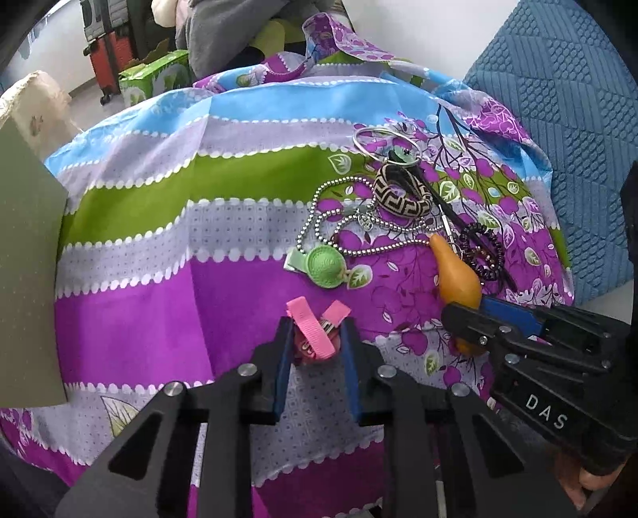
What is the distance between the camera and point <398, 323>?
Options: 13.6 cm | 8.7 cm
13.6 cm
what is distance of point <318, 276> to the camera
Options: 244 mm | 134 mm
134 mm
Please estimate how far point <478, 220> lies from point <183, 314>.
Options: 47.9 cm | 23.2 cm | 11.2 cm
23.2 cm
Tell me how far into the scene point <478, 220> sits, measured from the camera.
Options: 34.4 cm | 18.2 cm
18.2 cm
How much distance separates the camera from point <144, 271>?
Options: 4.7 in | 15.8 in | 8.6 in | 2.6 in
4.7 in
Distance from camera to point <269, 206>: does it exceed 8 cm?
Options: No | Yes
Yes
